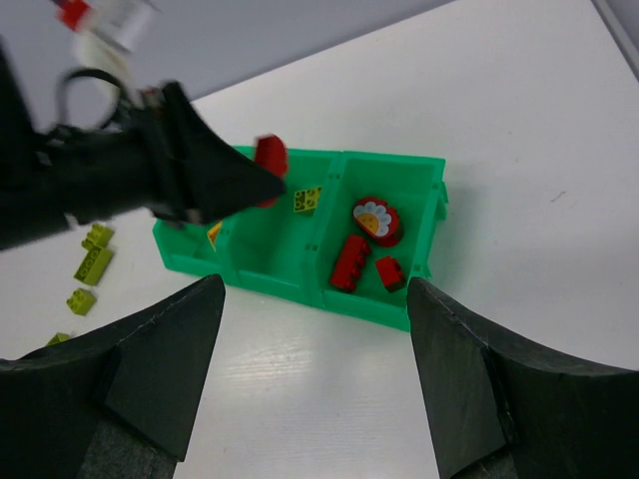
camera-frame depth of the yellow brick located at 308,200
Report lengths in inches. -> approximately 20.4 inches
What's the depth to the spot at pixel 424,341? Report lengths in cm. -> approximately 12.2 centimetres
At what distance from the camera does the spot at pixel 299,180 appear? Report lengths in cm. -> approximately 53.2 centimetres
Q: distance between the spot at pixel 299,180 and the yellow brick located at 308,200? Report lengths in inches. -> approximately 1.4 inches
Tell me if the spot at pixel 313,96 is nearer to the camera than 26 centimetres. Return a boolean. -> false
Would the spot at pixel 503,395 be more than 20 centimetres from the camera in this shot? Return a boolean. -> false
